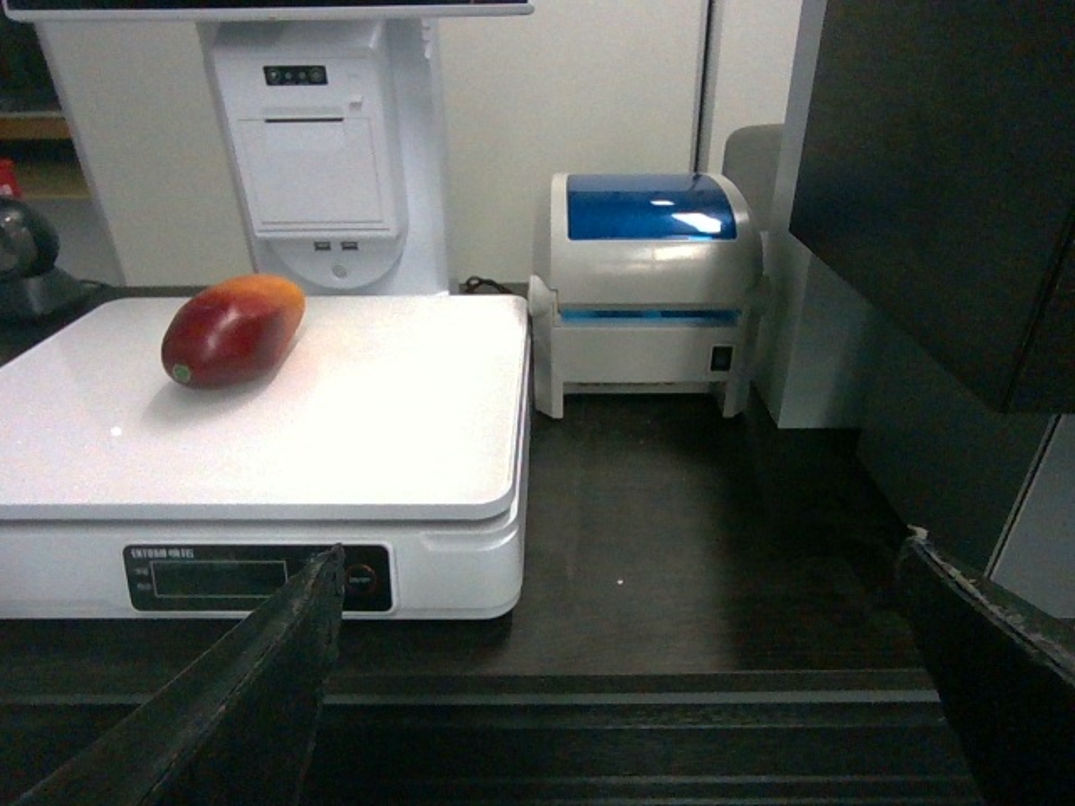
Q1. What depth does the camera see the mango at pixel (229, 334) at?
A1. Approximately 0.392 m.

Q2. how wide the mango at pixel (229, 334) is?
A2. Approximately 0.063 m.

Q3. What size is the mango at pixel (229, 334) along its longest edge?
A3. Approximately 0.100 m.

